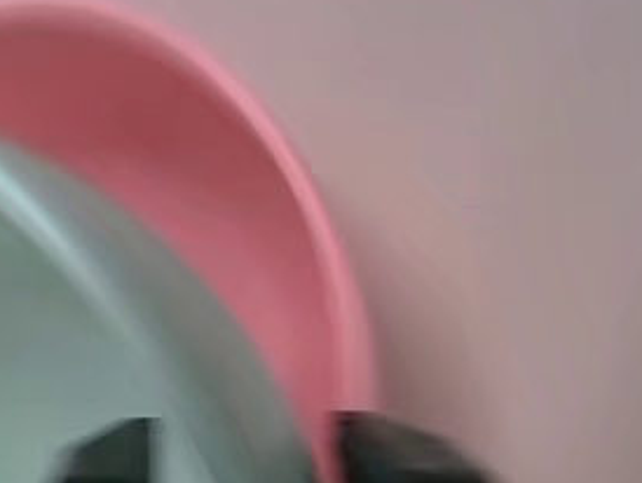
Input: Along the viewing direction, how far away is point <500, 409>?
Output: 17.9 centimetres
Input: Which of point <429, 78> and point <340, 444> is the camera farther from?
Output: point <429, 78>
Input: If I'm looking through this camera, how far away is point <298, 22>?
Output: 19.9 centimetres
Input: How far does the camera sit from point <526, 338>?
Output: 18.0 centimetres
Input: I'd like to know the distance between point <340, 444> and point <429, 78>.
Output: 11.8 centimetres
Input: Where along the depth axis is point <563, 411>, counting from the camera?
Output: 17.7 centimetres
